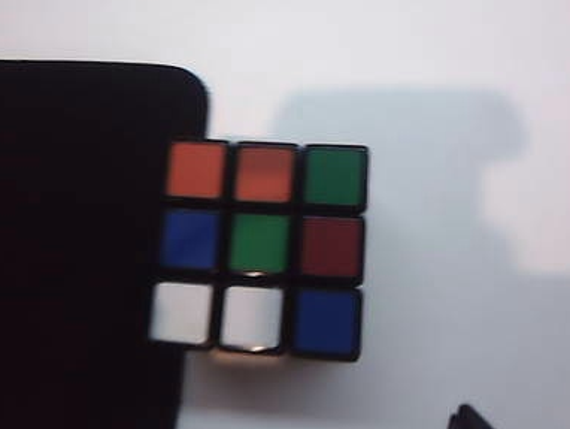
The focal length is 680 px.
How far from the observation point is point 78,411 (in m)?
0.240

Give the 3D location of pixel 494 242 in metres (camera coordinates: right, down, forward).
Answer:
(0.073, 0.010, 0.241)

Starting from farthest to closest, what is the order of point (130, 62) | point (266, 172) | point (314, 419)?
point (130, 62) > point (314, 419) > point (266, 172)

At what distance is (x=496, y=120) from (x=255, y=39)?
9.4 cm

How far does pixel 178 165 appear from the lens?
7.57 inches

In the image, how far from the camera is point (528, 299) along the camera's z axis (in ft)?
0.780

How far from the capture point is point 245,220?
189 mm

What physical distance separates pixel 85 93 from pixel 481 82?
0.148 meters

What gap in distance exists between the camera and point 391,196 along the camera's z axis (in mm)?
245

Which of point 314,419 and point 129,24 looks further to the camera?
point 129,24

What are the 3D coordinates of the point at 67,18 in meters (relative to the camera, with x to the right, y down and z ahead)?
(-0.086, -0.078, 0.263)

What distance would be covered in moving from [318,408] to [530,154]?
11.6cm

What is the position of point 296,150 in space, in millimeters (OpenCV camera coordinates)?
(3, -18, 191)

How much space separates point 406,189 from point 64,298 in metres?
0.129

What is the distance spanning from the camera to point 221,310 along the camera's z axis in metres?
0.186

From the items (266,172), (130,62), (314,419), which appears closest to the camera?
(266,172)

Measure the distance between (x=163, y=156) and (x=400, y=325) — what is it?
0.342 feet

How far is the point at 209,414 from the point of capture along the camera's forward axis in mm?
240

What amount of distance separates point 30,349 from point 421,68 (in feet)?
0.572

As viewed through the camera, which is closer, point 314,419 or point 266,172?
point 266,172

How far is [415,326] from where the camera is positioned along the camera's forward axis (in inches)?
9.40

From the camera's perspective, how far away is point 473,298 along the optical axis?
239 millimetres

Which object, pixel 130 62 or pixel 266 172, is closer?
pixel 266 172
